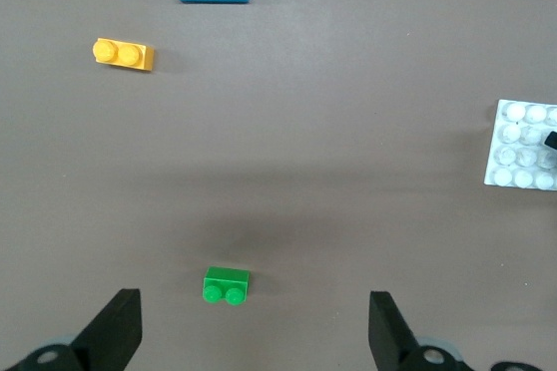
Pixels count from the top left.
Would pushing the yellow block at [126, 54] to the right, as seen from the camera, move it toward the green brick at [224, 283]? yes
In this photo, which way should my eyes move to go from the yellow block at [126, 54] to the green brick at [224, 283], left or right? right
